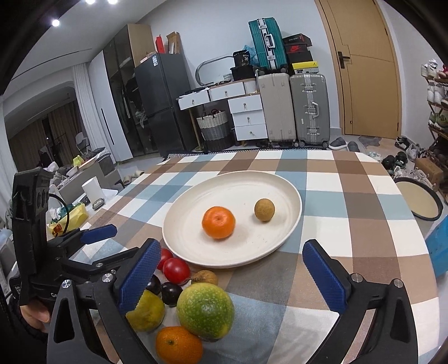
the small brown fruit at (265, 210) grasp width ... 2.7 cm.
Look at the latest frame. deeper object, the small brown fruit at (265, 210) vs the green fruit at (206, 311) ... The small brown fruit.
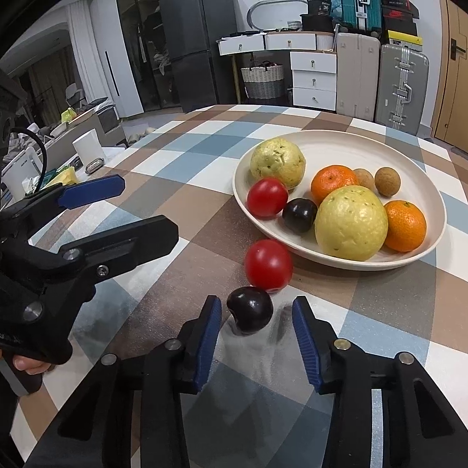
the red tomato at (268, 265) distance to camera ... 12.2 cm.
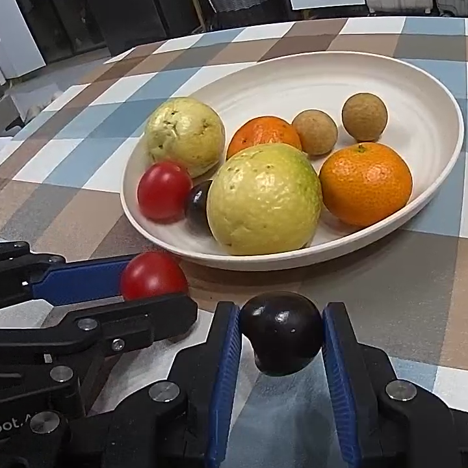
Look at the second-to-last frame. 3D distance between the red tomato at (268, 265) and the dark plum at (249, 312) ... 2.8 cm.
